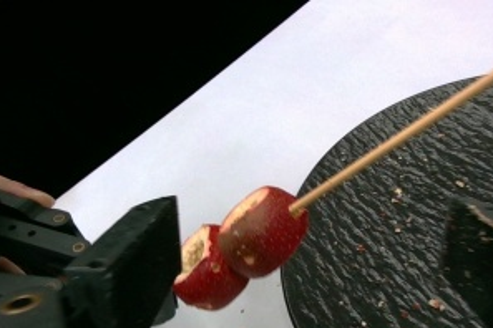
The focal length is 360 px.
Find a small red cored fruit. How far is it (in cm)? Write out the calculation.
Location: (263, 232)
Edges: (229, 265), (295, 199)
Size in pixels = sqrt((295 - 229)^2 + (265 - 199)^2) = 93 px
Actual size ≈ 3.1 cm
Distance = focal length * actual size / size in pixels = 360 * 3.1 / 93 = 12.0 cm
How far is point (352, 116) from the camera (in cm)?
29.6
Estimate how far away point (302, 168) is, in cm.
28.0
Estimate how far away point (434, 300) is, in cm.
16.0
